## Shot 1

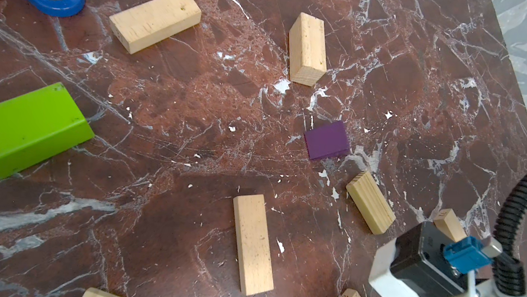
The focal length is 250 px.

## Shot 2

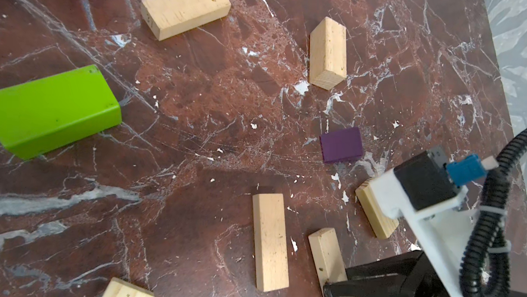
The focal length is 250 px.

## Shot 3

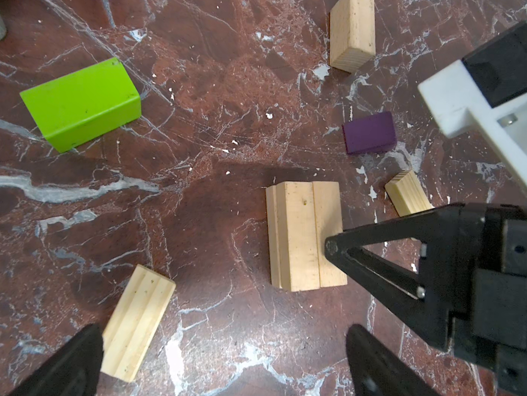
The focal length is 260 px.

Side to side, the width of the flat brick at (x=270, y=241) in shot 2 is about 2.8 centimetres.
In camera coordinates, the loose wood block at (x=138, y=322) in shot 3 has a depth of 16.3 centimetres.
